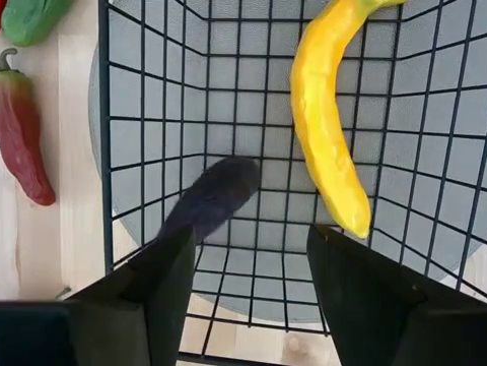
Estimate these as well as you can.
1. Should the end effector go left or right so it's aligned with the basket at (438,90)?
Right for the basket at (438,90).
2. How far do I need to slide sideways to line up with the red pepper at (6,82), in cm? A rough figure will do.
Looks like 19cm to the left.
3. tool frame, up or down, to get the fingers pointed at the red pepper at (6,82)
It's up.
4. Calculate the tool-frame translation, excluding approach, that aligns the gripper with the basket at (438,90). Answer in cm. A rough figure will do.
Go 16cm to the right and 4cm up.
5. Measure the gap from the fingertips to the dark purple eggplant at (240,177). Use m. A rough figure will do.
I'd put it at 0.14m.
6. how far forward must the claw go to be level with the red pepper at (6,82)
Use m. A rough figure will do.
0.19m forward.
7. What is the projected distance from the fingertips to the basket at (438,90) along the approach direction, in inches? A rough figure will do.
Something like 6in.
